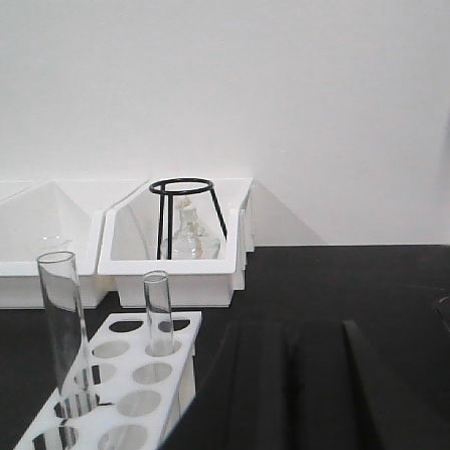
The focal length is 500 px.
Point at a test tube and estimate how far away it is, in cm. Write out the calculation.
Position in the image: (155, 281)
Edge pixels: (156, 271), (161, 355)
Span in the image = √((161 - 156)² + (355 - 271)²) = 84 px
True span ≈ 5.5 cm
Distance from the camera = focal length × true span / span in the image = 500 × 5.5 / 84 = 32.7 cm
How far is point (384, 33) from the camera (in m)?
0.700
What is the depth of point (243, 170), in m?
0.763
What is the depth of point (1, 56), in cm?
71.8
